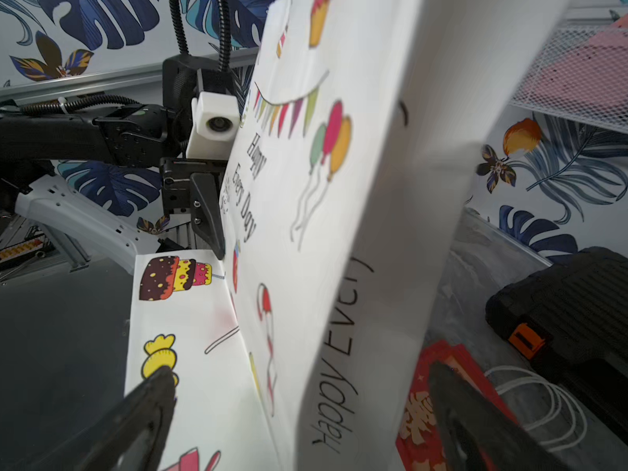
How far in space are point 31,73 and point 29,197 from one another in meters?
0.308

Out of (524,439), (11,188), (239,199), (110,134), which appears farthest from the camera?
(11,188)

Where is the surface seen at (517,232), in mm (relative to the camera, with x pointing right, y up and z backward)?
(518, 6, -692)

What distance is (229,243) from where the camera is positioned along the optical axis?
19.7cm

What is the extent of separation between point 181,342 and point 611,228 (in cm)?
75.7

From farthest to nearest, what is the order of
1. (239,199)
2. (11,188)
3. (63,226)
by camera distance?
(63,226) > (11,188) > (239,199)

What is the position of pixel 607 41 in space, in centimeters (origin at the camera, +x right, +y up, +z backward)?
(40.1, 24.7, -37.1)

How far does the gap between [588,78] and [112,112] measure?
0.652 m

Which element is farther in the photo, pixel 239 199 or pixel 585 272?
pixel 585 272

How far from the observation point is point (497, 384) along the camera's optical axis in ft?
1.409

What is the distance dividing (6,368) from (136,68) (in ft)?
1.996

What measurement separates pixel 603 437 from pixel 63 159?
798mm

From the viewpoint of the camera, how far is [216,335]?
0.174m

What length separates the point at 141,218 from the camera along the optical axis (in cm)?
72.8

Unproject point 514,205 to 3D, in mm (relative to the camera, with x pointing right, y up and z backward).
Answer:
(501, 70, -676)

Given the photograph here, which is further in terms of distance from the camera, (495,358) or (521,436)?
(495,358)

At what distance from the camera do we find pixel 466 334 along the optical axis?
1.621 feet

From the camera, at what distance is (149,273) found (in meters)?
0.209

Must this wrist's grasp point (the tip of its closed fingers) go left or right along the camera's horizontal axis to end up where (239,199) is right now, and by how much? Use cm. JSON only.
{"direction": "left", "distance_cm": 5.1}

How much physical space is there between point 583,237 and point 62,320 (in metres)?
1.127

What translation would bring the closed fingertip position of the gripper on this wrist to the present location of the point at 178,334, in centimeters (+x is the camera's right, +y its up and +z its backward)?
(-8.7, -1.2, -7.7)

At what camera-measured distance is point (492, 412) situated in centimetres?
7.0

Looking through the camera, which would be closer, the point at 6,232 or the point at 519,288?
the point at 519,288

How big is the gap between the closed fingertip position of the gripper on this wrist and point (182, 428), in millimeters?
83

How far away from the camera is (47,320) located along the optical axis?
55.9 cm

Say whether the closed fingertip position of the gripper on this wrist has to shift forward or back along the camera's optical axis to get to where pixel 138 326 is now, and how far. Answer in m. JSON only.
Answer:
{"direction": "forward", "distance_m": 0.080}

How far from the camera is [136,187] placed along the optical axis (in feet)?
2.241
